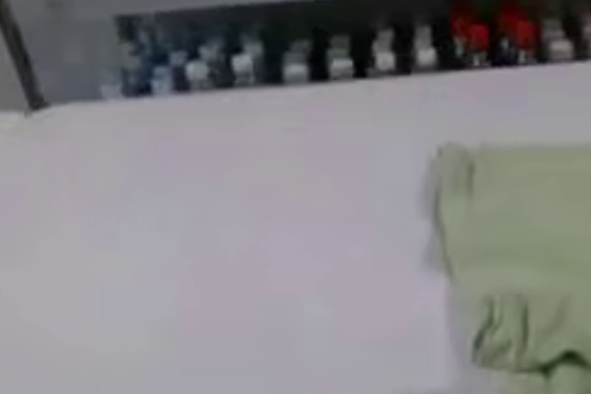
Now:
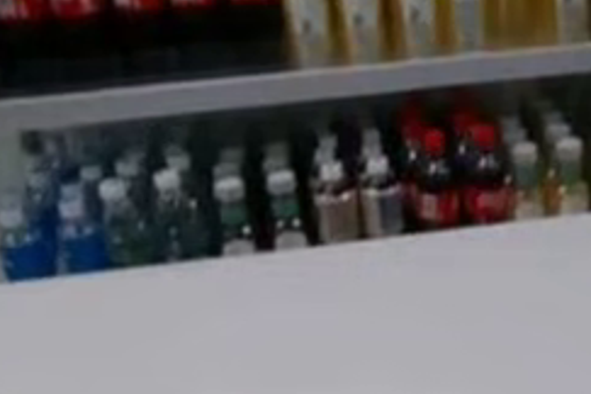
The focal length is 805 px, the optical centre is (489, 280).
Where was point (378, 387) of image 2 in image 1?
[375, 166]
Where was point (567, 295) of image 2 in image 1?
[523, 117]
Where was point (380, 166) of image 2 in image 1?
[429, 57]
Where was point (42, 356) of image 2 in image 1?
[150, 142]
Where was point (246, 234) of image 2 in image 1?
hidden
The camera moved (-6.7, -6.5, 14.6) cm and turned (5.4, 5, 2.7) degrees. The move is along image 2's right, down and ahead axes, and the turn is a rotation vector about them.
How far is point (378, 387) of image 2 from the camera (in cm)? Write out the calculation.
Same point in image 1: (375, 166)
Lens distortion: small
Corrected for the turn = (375, 166) rotated by (-5.4, -5, -2.7) degrees = (300, 249)
Disparity in y = 249 - 387 = -138 px
Pixels from centre = 249 - 280 = -31 px
Depth = (focal length · move down - pixels from centre · move ahead) / disparity = (805 · (-6.5) - (-31) · 14.6) / (-138) = (-5232.5 - (-452.6)) / (-138) = -4779.9 / (-138) = 34.6 cm
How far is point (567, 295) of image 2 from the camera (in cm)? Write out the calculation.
Same point in image 1: (523, 117)
Lens distortion: small
Corrected for the turn = (523, 117) rotated by (-5.4, -5, -2.7) degrees = (447, 195)
Disparity in x = 447 - 567 = -120 px
Pixels from centre = 447 - 489 = -42 px
Depth = (focal length · move right - pixels from centre · move ahead) / disparity = (805 · (-6.7) - (-42) · 14.6) / (-120) = (-5393.5 - (-613.2)) / (-120) = -4780.3 / (-120) = 39.8 cm
